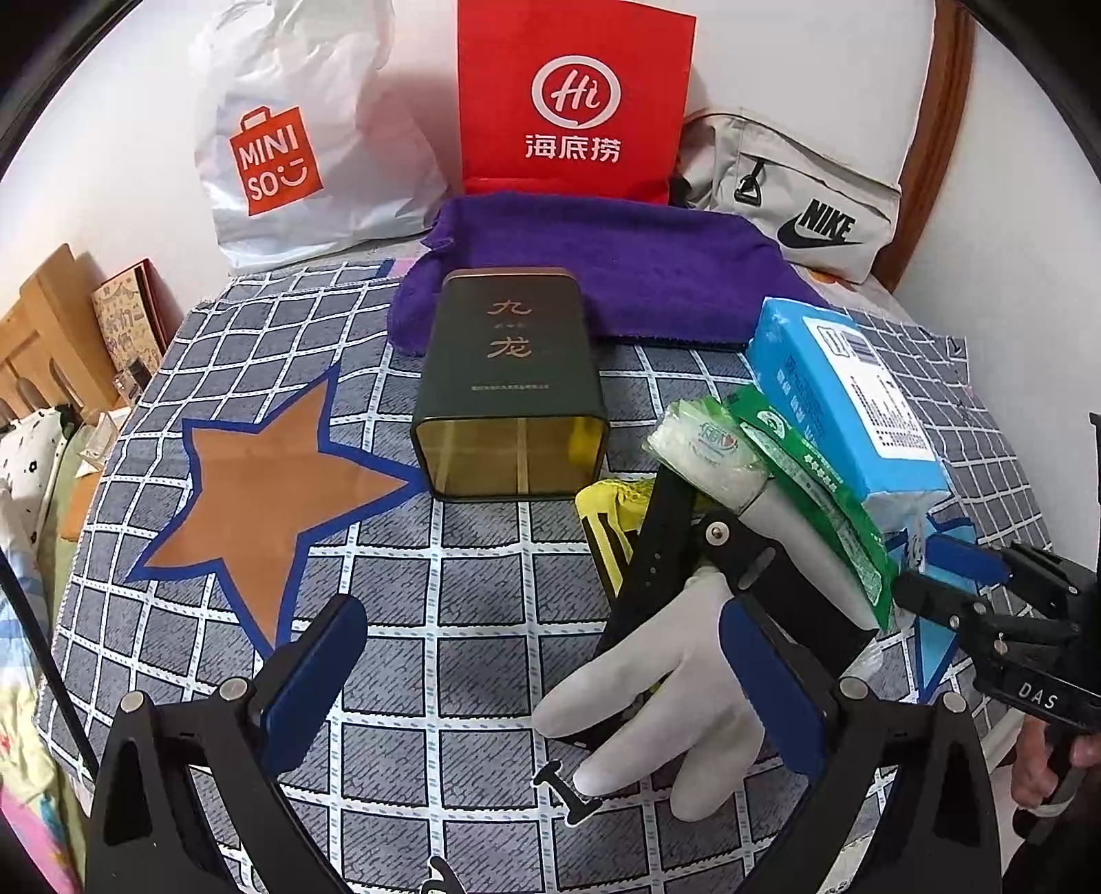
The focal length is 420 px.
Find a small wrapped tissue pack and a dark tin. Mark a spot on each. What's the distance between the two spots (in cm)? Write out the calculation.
Small wrapped tissue pack: at (702, 448), depth ≈ 16.5 cm
Dark tin: at (510, 386), depth ≈ 16.6 cm
Difference in the image plane ≈ 8.2 cm
Depth difference = 16.6 − 16.5 = 0.1 cm
Total distance = √(difference in the image plane² + depth difference²) = √(8.2² + 0.1²) = 8.2 cm
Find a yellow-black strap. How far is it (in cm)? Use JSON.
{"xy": [610, 530], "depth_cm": 17.7}
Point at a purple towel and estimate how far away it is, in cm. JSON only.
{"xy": [606, 269], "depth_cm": 34.0}
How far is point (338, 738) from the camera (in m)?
0.137
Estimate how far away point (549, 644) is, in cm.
16.8
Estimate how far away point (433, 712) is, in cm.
14.9
